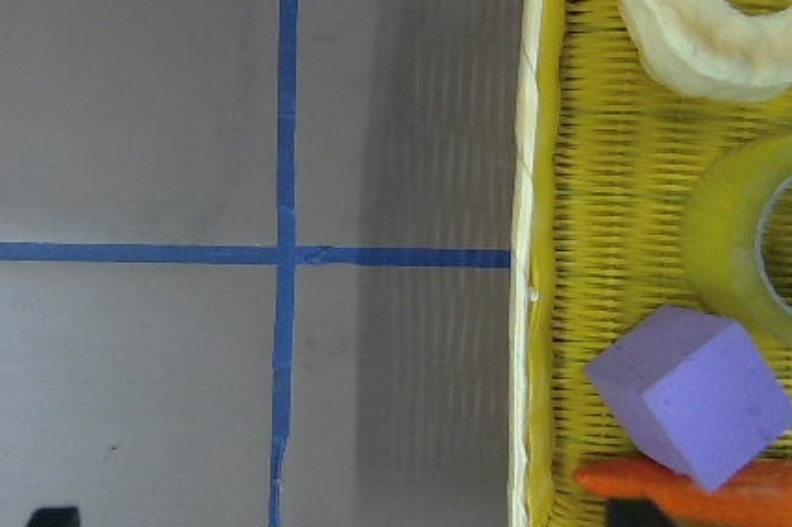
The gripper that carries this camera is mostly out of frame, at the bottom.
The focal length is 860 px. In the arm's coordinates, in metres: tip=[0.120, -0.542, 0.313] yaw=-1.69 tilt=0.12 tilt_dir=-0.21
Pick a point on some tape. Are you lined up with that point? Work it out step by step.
Tape: pixel (741, 187)
Where the gripper would land: (295, 326)
Error right in the image: about 0.218 m
Error up in the image: about 0.069 m
Image right, in the arm's axes = (cos(yaw), sin(yaw)) = (cos(-1.69), sin(-1.69)) = (-0.119, -0.993)
Image up, in the arm's axes = (-sin(yaw), cos(yaw)) = (0.993, -0.119)
Move = error right * image right + error up * image up = 0.218 * (-0.119, -0.993) + 0.069 * (0.993, -0.119) = (0.043, -0.225) m
Target = tip + move = (0.120, -0.542) + (0.043, -0.225) = (0.163, -0.767) m
Length of the move = sqrt(0.043^2 + (-0.225)^2) = 0.229 m
Lined up (within 0.02 m)? 0.229 >= 0.02, so no
